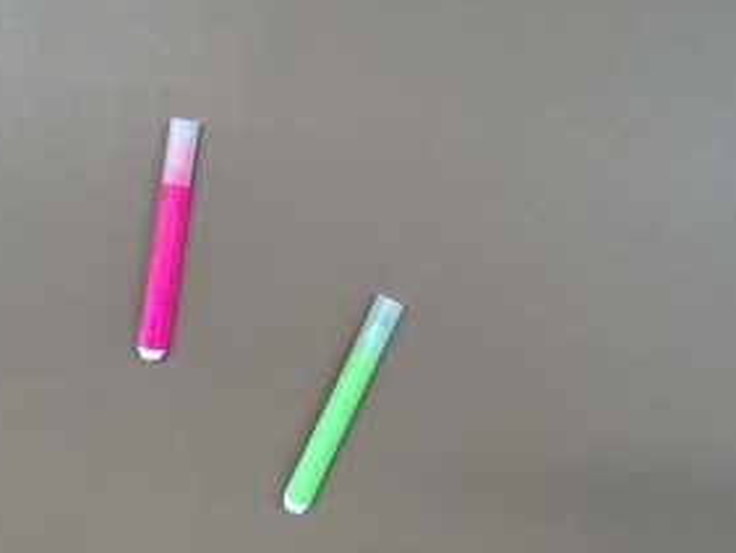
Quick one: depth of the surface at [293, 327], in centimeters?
56.1 cm
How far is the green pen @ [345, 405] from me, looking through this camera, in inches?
22.0 in
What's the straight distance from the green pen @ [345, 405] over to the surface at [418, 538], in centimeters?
9.1 cm
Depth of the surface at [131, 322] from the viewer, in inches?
21.8 in
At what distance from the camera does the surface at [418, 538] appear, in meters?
0.578 m
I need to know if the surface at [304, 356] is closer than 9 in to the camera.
no
